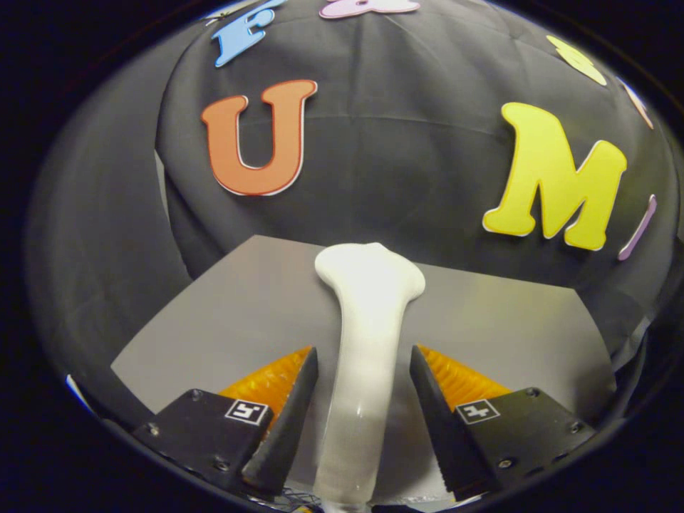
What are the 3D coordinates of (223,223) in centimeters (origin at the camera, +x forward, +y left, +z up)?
(53.6, 31.2, 9.9)

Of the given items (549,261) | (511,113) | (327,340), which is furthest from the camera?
(549,261)

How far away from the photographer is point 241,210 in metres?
0.520

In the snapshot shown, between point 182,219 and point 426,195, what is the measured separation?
0.648m

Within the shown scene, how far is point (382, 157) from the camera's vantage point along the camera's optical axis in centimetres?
37.1

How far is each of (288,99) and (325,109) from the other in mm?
85

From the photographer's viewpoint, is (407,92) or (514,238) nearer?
(407,92)

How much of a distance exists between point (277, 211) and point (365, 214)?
0.200 m

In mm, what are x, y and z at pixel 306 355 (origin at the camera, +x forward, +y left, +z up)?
(123, 22, -66)

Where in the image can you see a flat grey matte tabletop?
[511,328]

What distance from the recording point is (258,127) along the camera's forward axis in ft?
1.263

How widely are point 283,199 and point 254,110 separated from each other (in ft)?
0.812

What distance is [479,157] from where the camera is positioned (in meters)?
0.317

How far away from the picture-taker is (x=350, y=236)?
1.576ft

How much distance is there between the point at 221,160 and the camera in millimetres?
442

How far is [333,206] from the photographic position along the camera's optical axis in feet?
1.481

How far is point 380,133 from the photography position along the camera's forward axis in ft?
1.132

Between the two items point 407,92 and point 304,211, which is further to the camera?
point 304,211
